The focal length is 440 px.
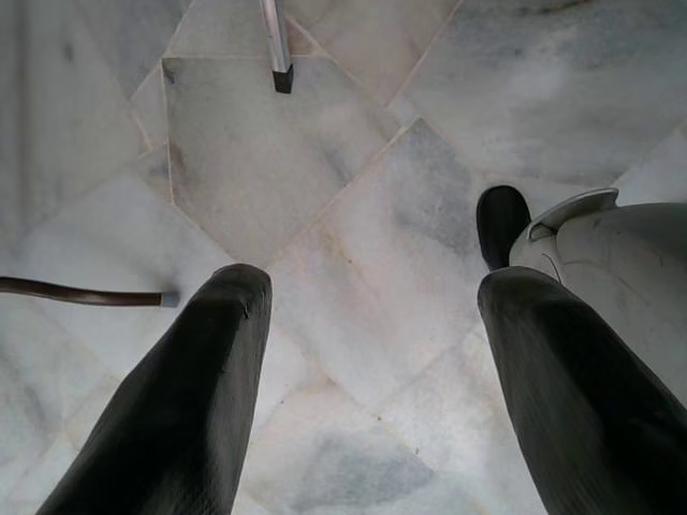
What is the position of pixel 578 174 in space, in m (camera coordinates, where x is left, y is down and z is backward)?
(-0.310, -0.112, -0.577)

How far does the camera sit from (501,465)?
644mm

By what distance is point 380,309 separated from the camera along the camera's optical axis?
0.63m

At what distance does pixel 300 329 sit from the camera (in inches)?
25.44

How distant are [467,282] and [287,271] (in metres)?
0.26

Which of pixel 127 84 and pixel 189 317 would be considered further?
pixel 127 84

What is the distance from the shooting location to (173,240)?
656mm

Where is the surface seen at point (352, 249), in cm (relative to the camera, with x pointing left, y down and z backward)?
(-0.7, -1.1, -62.3)

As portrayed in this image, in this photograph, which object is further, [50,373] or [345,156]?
[50,373]

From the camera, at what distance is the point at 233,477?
7.0 cm

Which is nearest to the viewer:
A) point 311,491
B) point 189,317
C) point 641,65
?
point 189,317

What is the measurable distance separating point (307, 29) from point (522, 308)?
2.002 feet

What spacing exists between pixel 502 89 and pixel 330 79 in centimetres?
23.3

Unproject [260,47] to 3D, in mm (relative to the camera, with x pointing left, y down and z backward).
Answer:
(122, -294, -601)

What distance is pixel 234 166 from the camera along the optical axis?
62.9 centimetres

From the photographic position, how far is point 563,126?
57.0 centimetres

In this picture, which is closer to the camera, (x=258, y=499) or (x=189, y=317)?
(x=189, y=317)

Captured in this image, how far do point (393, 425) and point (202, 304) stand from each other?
0.63 metres

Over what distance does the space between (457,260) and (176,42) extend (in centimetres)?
50.8

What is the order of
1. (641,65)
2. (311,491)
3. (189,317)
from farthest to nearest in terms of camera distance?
1. (311,491)
2. (641,65)
3. (189,317)

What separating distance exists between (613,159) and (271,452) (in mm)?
656

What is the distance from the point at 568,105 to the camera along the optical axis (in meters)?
0.57

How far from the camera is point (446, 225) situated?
605 mm
